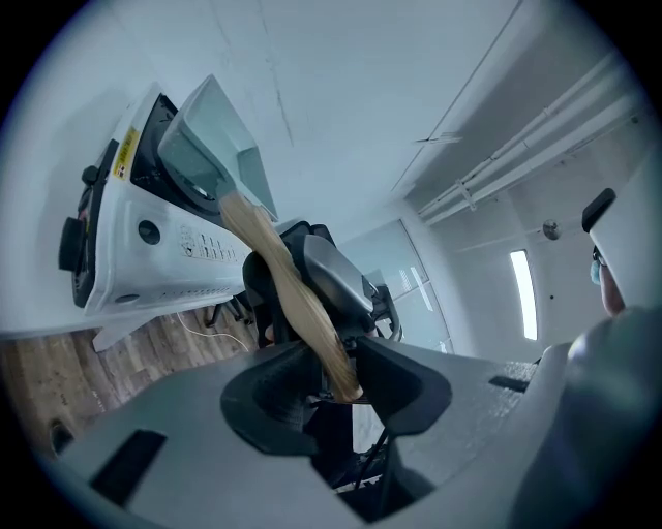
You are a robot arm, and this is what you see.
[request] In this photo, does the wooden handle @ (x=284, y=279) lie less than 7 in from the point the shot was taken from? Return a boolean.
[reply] true
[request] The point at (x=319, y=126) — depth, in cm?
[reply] about 61.8 cm
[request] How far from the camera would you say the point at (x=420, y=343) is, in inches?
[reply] about 91.1 in
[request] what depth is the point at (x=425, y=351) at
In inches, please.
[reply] about 2.6 in
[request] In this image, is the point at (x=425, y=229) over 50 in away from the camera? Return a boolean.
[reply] true
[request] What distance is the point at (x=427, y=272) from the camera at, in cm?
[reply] about 237.1 cm
